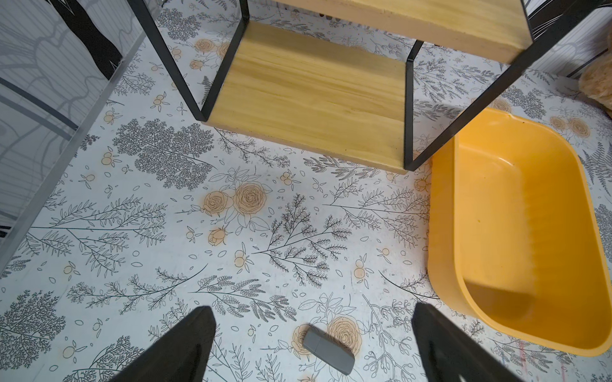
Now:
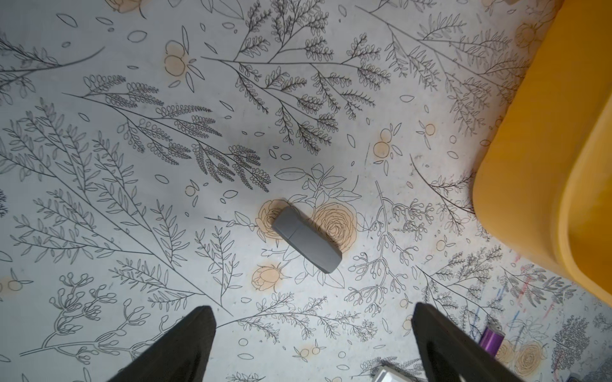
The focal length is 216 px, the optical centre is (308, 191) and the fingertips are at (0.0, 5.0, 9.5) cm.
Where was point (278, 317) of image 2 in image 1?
out of view
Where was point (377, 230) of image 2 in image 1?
[374, 330]
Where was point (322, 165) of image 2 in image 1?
[325, 293]
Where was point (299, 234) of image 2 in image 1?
[321, 347]
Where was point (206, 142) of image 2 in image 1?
[257, 298]
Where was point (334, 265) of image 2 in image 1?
[351, 367]
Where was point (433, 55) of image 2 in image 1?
[371, 212]
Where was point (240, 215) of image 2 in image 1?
[281, 341]
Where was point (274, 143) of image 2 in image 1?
[294, 288]
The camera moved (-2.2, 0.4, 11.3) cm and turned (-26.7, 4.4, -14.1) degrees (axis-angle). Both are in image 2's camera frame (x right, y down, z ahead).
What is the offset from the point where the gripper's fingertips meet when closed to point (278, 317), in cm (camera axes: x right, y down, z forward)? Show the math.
Match in image 1: out of view, so can't triangulate
Estimated depth ~ 15.5 cm
Right of the camera ~ -2.2 cm
Down from the camera ~ 8.5 cm
Offset = (right, down, depth) - fingertips = (-2.2, 8.5, 15.5) - (0.0, 5.0, 9.5) = (-2.2, 3.5, 6.0) cm
Between the fingers? no
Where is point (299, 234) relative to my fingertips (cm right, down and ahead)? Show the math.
Match in image 1: (321, 347)
Lens distortion: small, but non-square pixels can throw off triangulation
Estimated depth ~ 14.1 cm
Right of the camera ~ -0.6 cm
Down from the camera ~ 2.6 cm
Offset = (right, down, depth) - fingertips = (-0.6, 2.6, 14.1) - (0.0, 5.0, 9.5) = (-0.6, -2.4, 4.6) cm
Between the fingers? no
